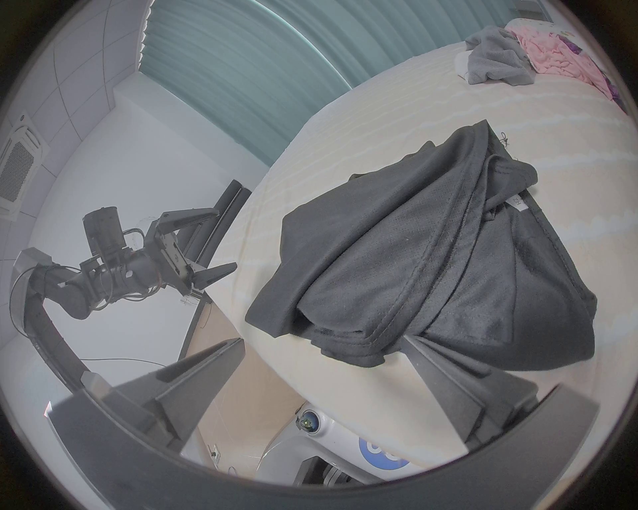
Query: Are the camera and point (295, 374) separated by more than 0.34 m?
[A] No
[B] Yes
Result: A
Query: Where along the depth axis is point (187, 132), counting from the camera?
[A] 0.3 m
[B] 0.9 m
[C] 1.6 m
[D] 0.5 m
Result: C
Query: Depth comparison between point (356, 342) and point (284, 126): which is farther?
[A] point (284, 126)
[B] point (356, 342)
Result: A
